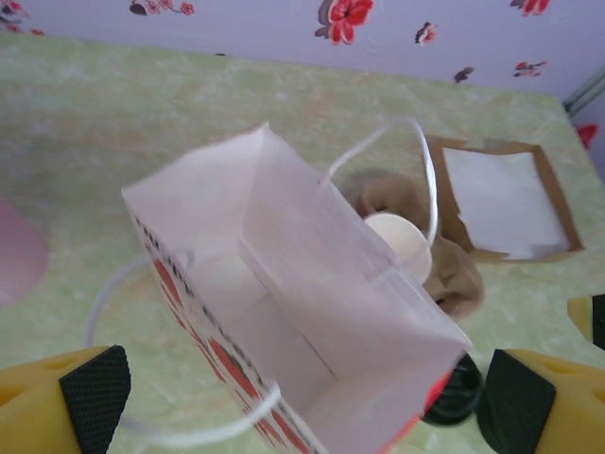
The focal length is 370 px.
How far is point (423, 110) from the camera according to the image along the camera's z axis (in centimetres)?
71.3

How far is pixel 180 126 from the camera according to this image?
0.572m

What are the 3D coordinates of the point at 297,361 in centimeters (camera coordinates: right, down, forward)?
(-0.7, 16.7, 45.8)

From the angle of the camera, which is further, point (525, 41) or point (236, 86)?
point (525, 41)

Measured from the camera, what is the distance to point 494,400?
8.9 centimetres

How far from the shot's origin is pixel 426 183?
63.3 cm

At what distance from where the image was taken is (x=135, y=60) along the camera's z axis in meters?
0.610

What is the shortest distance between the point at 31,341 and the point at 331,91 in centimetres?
58.2

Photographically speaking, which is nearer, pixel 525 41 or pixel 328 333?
pixel 328 333

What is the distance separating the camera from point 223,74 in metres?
0.639

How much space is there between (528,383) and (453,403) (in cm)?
32.5

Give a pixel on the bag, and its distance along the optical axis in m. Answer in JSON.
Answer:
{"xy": [285, 313], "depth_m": 0.479}

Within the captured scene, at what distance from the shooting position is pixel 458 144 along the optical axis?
65.3cm

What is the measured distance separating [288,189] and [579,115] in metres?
0.882

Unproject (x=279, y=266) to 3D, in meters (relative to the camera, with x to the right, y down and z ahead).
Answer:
(-0.026, 0.044, 0.411)

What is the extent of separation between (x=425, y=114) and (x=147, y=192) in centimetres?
60.8

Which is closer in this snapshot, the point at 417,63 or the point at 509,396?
the point at 509,396

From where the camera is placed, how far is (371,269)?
27.5 centimetres
